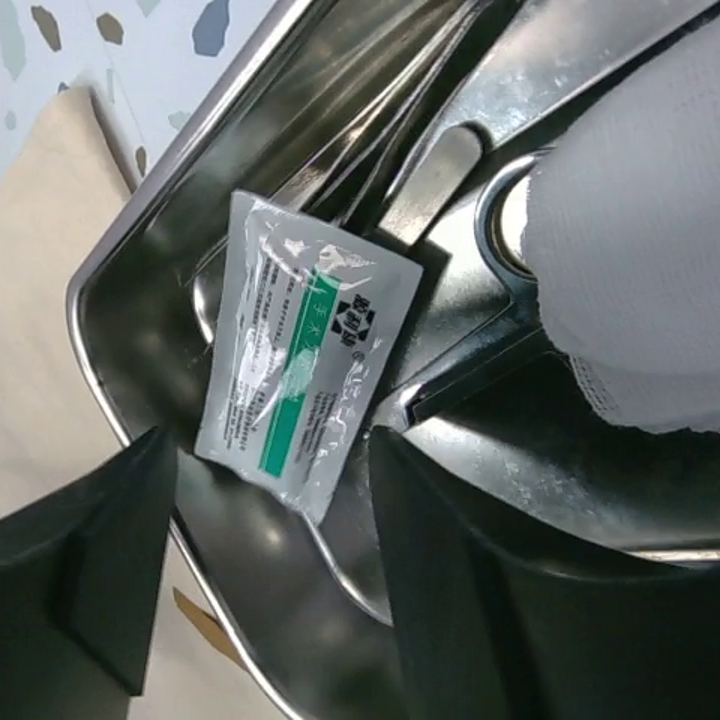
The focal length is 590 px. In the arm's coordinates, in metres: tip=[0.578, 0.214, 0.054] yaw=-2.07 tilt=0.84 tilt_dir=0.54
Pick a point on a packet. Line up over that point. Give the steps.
Packet: at (317, 300)
Where the gripper would land: (331, 405)
Gap right in the picture ≈ -0.003 m
Gap up in the picture ≈ 0.031 m
Picture right, in the arm's axes = (cos(yaw), sin(yaw)) = (cos(-2.07), sin(-2.07)) = (-0.479, -0.878)
Picture up, in the arm's axes = (-sin(yaw), cos(yaw)) = (0.878, -0.479)
Move = gap right * picture right + gap up * picture up = -0.003 * (-0.479, -0.878) + 0.031 * (0.878, -0.479) = (0.029, -0.012) m
New position = tip + move = (0.578, 0.214) + (0.029, -0.012) = (0.607, 0.202) m
Distance to move = sqrt(0.029^2 + (-0.012)^2) = 0.031 m
Lined up before moving (within 0.02 m)? 0.031 >= 0.02, so no
